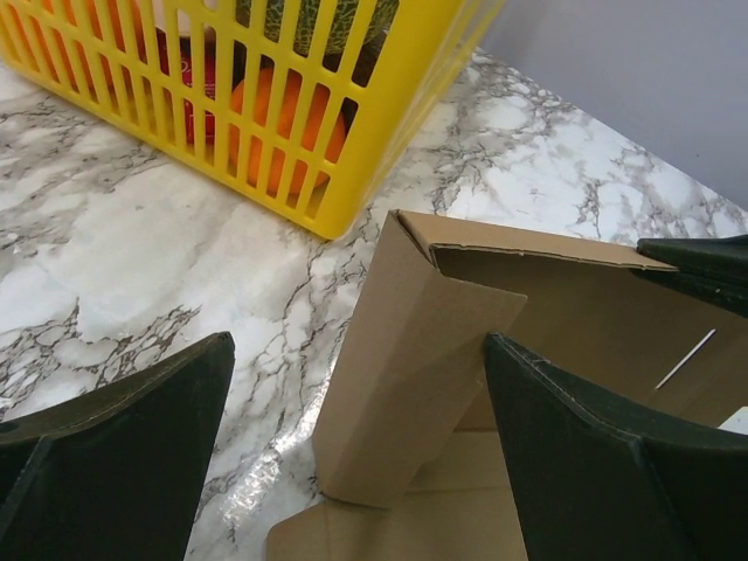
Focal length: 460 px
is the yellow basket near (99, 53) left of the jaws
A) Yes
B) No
A) Yes

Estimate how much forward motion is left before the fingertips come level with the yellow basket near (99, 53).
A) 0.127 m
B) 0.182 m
B) 0.182 m

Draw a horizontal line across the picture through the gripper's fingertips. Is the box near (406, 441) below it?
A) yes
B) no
A) yes

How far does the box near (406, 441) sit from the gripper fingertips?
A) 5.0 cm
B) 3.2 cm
A) 5.0 cm

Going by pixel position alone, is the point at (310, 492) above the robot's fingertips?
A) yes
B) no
B) no

